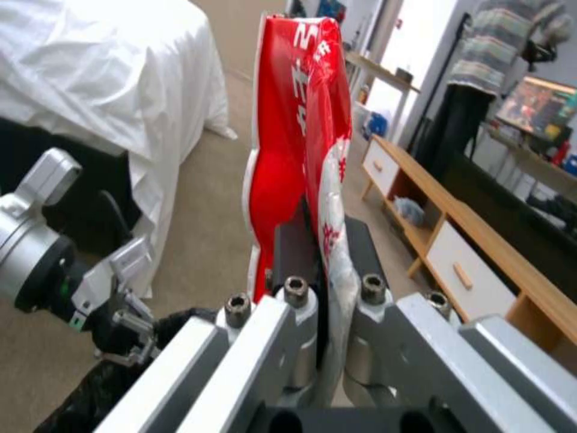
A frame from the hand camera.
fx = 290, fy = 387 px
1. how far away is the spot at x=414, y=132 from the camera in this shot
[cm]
Around 374.5 centimeters.
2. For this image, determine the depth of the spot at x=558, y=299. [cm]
Somewhere near 114.9 centimeters.
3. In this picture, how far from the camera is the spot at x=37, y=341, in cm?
I'd estimate 68.1 centimeters.
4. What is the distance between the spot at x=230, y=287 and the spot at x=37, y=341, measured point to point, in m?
Approximately 0.528 meters.
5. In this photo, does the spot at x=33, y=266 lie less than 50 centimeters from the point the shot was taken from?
Yes
